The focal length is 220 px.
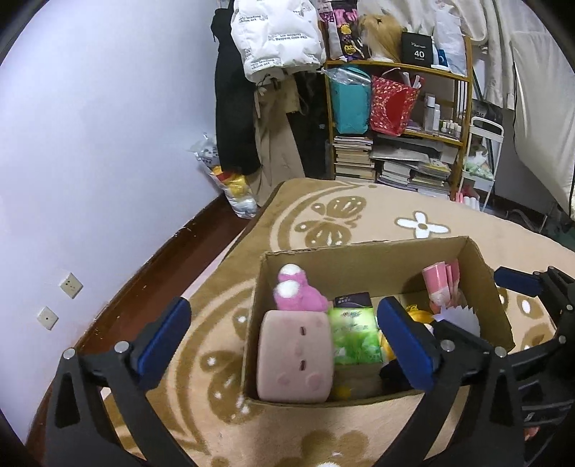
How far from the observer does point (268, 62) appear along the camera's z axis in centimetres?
55.9

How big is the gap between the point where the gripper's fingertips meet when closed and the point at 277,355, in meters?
0.046

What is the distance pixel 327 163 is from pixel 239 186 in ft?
1.570

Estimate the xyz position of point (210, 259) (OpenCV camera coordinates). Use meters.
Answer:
(-0.369, 0.124, 1.066)

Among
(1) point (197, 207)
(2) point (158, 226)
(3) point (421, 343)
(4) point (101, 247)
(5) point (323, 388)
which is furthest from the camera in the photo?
(1) point (197, 207)

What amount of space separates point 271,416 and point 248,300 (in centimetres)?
17.7

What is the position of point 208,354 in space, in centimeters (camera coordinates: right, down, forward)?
(-10.4, 16.4, 25.9)

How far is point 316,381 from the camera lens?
0.398 feet

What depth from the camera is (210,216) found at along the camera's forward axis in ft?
3.989

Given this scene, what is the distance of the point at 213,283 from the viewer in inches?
14.13

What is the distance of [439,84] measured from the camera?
0.733m

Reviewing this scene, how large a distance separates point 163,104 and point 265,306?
100.7 cm

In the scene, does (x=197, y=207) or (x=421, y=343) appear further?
(x=197, y=207)

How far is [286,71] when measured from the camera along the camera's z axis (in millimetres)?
759

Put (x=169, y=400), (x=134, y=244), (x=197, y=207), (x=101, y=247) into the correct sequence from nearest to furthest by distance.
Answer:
(x=169, y=400), (x=101, y=247), (x=134, y=244), (x=197, y=207)

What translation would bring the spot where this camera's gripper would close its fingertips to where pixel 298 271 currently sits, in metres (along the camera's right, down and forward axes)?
(0.014, 0.002, 0.087)

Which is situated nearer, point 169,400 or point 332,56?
point 169,400

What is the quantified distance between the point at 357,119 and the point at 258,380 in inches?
40.01

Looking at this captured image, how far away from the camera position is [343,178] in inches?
44.09

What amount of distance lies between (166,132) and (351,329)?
1044mm

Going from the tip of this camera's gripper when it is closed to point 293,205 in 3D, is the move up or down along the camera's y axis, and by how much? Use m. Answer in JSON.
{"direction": "up", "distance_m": 0.103}

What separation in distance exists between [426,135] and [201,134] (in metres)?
1.099

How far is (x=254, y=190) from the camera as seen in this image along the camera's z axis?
112.3cm

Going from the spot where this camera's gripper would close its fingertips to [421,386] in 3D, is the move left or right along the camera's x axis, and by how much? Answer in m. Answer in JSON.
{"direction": "right", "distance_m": 0.050}

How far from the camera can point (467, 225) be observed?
0.355 metres

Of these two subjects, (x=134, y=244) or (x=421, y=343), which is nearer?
(x=421, y=343)

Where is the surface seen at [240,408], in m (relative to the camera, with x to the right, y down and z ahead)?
(-0.052, 0.208, 0.202)
